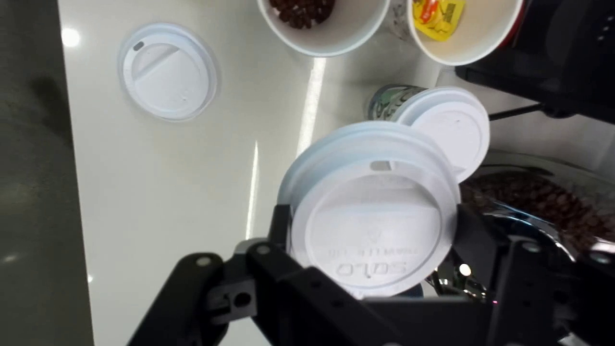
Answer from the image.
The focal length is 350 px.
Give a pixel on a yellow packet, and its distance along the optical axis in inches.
445,19, 12.9 in
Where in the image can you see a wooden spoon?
not in view
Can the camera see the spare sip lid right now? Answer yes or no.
yes
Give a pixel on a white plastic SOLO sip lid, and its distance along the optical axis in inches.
375,226, 6.2 in
